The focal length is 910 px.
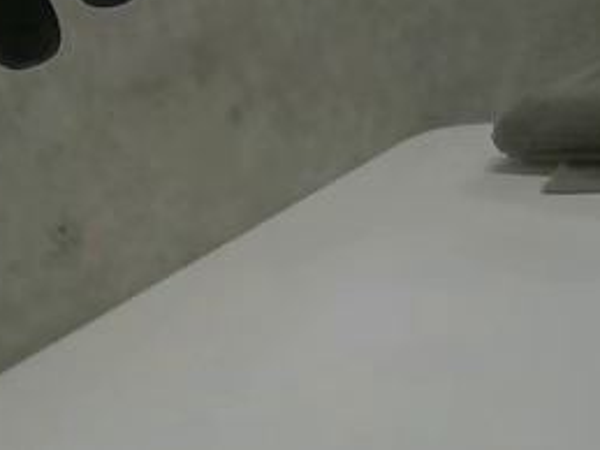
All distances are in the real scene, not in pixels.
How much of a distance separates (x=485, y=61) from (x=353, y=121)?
9.46 inches

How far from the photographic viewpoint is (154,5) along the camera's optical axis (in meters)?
0.80

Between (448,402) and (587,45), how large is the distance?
0.93 m

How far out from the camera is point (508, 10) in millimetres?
1125

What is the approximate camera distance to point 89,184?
764 millimetres

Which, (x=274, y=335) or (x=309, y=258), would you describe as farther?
(x=309, y=258)

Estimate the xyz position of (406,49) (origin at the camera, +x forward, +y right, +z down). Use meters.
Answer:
(1.006, 0.119, -0.192)

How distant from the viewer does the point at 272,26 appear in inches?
34.79

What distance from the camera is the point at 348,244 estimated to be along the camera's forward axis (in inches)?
28.48

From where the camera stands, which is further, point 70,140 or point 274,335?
point 70,140

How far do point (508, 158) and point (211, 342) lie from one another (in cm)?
32.8

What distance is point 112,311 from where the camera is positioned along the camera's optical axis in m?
0.77

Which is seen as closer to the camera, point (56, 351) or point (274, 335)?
point (274, 335)

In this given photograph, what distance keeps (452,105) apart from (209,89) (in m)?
0.34

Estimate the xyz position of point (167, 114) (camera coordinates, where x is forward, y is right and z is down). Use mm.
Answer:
(810, -113, -95)

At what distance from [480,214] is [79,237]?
0.32 metres

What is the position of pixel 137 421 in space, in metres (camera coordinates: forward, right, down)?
(0.544, -0.095, 0.116)

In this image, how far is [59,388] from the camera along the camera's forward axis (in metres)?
0.64

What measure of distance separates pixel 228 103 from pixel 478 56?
377 mm

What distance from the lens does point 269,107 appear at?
2.898 ft

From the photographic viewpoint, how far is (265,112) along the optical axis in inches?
34.61
